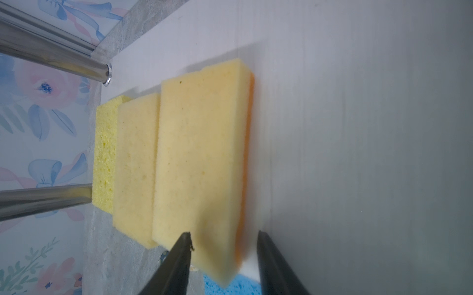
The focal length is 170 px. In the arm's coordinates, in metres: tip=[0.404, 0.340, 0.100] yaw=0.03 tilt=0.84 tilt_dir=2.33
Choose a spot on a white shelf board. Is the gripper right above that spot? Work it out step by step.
White shelf board: at (332, 127)
Spot straight below the gripper: (222, 241)
Gap right in the picture ≈ 0.056 m
Gap up in the picture ≈ 0.057 m
Picture right, in the arm's axes = (cos(yaw), sin(yaw)) = (cos(0.03), sin(0.03)) = (1.000, 0.030)
Picture up, in the arm's axes = (-sin(yaw), cos(yaw)) = (-0.030, 1.000)
Move = gap right × picture right + gap up × picture up = 0.056 × (1.000, 0.030) + 0.057 × (-0.030, 1.000) = (0.054, 0.059) m
New position = tip + move = (0.404, 0.340) + (0.054, 0.059) = (0.458, 0.399) m
Distance to move = √(0.054² + 0.059²) = 0.080 m
Lined up (within 0.02 m)? 0.080 ≥ 0.02, so no
